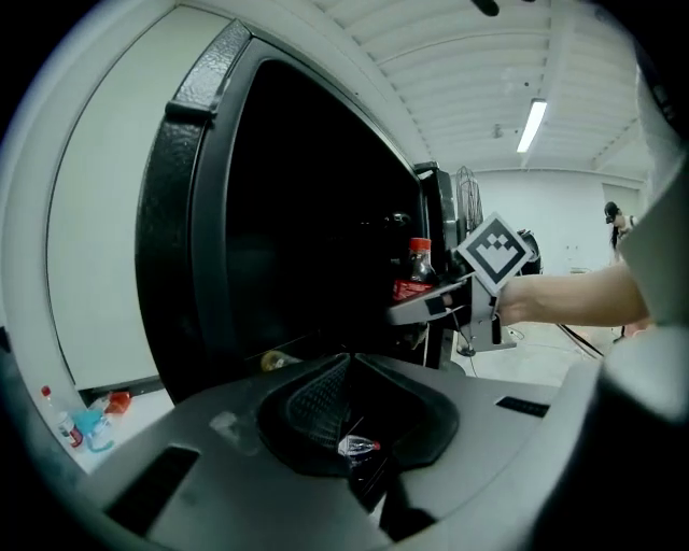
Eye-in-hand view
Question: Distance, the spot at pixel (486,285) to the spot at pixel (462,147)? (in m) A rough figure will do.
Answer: 3.48 m

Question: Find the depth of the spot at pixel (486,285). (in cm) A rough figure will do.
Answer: 14 cm

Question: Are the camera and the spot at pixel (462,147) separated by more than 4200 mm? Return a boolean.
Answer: false

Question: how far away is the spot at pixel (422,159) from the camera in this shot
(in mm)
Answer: 2256 mm

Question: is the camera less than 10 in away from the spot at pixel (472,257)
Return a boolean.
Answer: true

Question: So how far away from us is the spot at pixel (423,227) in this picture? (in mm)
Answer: 294 mm

